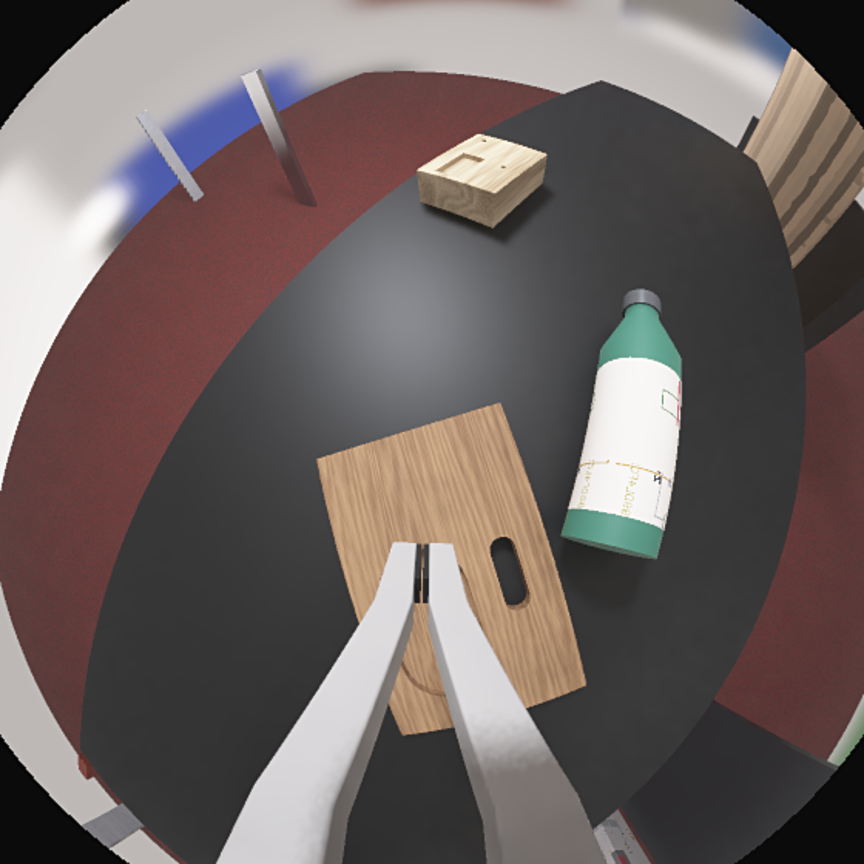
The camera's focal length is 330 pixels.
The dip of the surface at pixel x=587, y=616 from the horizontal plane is 0 degrees.
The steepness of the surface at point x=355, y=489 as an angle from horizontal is 0 degrees.
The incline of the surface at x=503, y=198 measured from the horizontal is 89 degrees.
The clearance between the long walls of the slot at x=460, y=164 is 2.6 cm.
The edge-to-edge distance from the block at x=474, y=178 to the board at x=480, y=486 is 18.0 cm.
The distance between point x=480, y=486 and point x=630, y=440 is 8.8 cm.
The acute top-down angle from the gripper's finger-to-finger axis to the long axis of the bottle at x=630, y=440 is 72 degrees.
